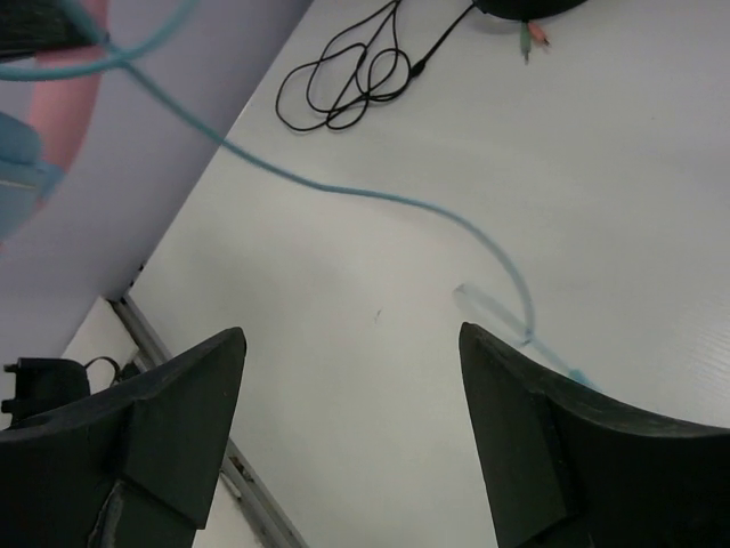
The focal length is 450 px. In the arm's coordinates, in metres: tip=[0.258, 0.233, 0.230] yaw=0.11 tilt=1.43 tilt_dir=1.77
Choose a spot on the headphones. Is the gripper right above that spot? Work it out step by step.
Headphones: at (54, 109)
Spot straight below the gripper: (528, 435)
Error right in the image ≈ -0.135 m
Error up in the image ≈ 0.130 m
Image right, in the arm's axes = (cos(yaw), sin(yaw)) = (cos(0.11), sin(0.11)) = (0.994, 0.110)
Image up, in the arm's axes = (-sin(yaw), cos(yaw)) = (-0.110, 0.994)
Move = error right × image right + error up × image up = -0.135 × (0.994, 0.110) + 0.130 × (-0.110, 0.994) = (-0.148, 0.114) m
Target = tip + move = (0.258, 0.233) + (-0.148, 0.114) = (0.110, 0.347) m
Length of the move = √((-0.148)² + 0.114²) = 0.187 m
Lined up (within 0.02 m)? 0.187 ≥ 0.02, so no
